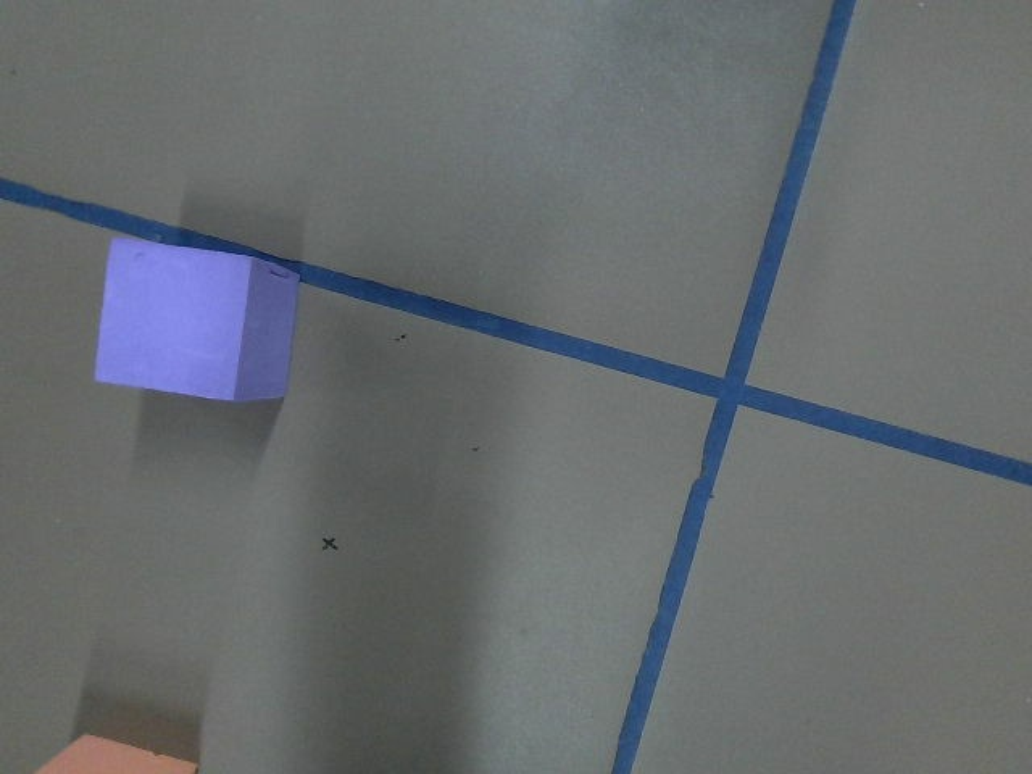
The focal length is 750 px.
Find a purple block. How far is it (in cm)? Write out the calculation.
Pixel: (195, 321)
Edge pixels: (104, 309), (291, 335)
Size in the image = √((291 - 104)² + (335 - 309)²) = 189 px
Real size ≈ 7.8 cm
Depth = focal length · real size / size in the image = 750 · 7.8 / 189 = 31.0 cm
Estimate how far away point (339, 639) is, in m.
0.363
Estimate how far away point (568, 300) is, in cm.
35.6
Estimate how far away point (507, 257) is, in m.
0.356
